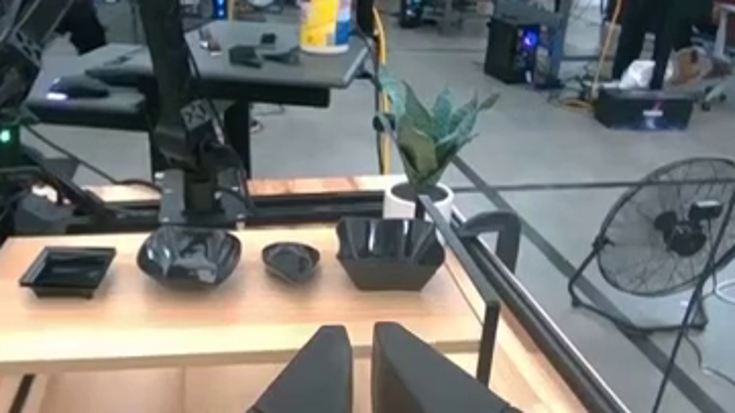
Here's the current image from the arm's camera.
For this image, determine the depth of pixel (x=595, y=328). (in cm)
233.0
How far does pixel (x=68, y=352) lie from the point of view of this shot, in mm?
441
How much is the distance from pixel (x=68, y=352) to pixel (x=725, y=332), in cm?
245.1
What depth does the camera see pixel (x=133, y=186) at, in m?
1.044
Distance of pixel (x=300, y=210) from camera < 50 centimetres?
Nope
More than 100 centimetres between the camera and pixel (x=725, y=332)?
Yep
